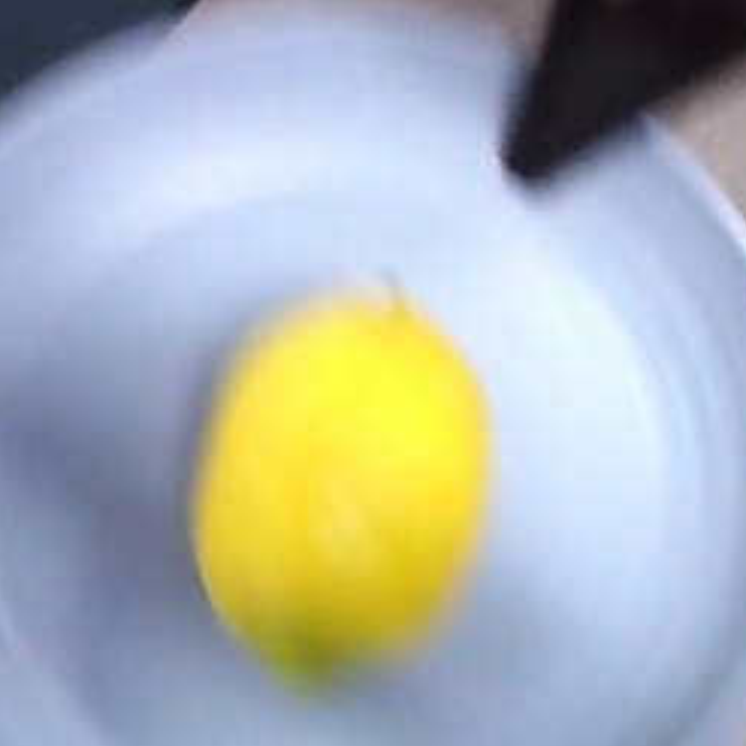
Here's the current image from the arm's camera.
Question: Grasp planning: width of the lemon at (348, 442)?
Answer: 0.055 m.

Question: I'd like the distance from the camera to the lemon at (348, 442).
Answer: 0.244 m.

